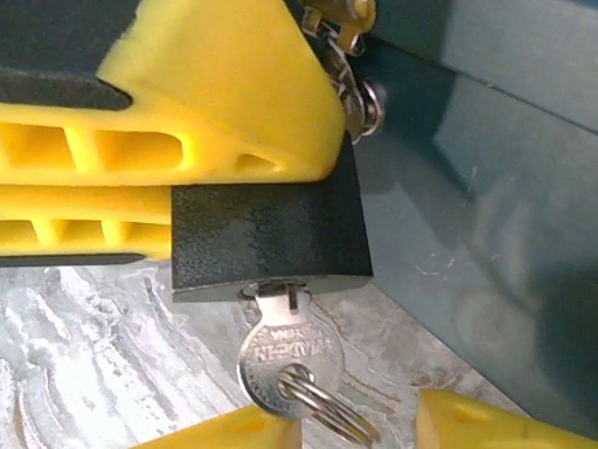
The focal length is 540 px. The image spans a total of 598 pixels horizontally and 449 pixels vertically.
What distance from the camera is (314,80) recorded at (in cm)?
8.4

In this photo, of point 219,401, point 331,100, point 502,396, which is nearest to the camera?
point 331,100

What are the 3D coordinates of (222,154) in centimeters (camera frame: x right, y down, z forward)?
(-1.0, -1.0, 7.5)

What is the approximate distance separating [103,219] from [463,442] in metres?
0.064

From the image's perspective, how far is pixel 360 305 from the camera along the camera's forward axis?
6.89 inches

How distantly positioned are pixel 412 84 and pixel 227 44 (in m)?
0.036

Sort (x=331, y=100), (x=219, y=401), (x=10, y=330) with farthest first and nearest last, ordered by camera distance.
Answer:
(x=10, y=330), (x=219, y=401), (x=331, y=100)

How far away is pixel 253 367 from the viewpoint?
0.081 m

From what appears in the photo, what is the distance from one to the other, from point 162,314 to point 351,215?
126 millimetres

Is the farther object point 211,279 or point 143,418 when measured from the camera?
point 143,418

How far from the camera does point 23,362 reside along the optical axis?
198mm

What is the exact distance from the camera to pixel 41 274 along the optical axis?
0.722ft

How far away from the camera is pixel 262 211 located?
82 millimetres

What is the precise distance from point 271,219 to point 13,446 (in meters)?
0.150

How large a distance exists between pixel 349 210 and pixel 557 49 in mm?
39

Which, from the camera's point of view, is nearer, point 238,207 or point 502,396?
point 238,207

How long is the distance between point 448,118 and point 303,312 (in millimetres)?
41

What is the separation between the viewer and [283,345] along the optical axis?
81 mm

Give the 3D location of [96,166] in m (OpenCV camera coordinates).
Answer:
(-0.027, -0.008, 0.074)

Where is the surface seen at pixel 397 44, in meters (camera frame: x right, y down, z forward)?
(0.016, -0.029, 0.085)

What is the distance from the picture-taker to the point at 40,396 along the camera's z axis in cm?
18.9

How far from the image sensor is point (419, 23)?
79mm

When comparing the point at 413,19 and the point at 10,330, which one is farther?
the point at 10,330
